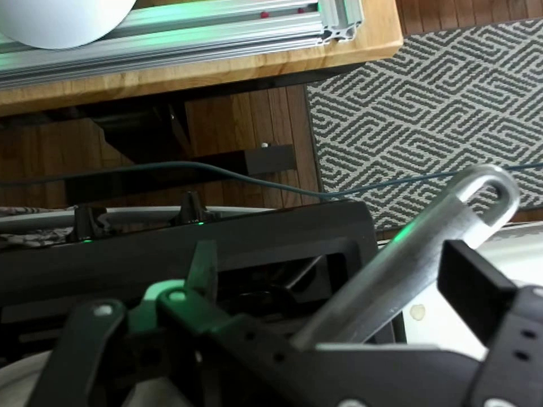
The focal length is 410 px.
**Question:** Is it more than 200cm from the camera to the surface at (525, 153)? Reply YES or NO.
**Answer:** NO.

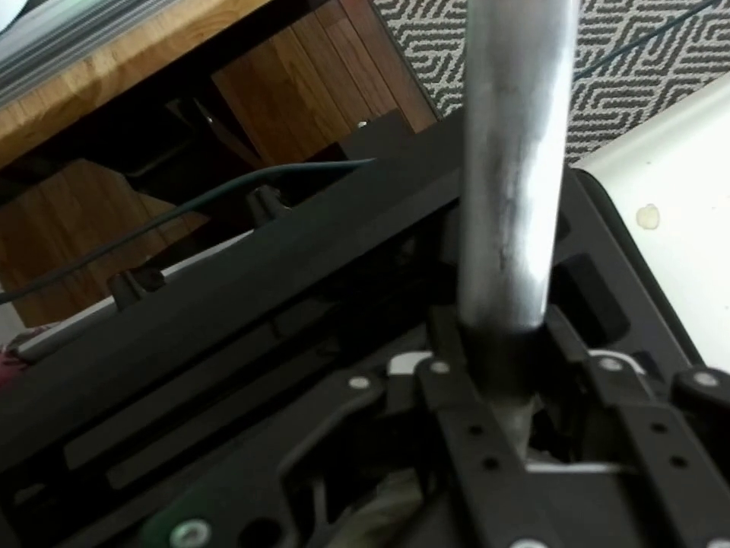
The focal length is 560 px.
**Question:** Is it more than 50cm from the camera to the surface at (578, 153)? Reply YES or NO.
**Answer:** YES.

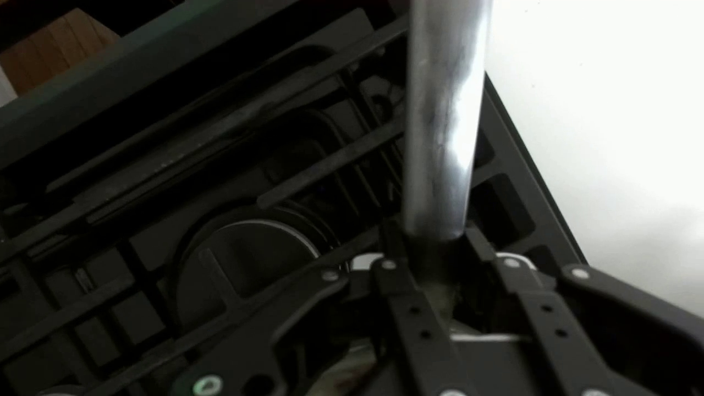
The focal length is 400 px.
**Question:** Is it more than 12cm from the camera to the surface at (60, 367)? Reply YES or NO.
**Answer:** YES.

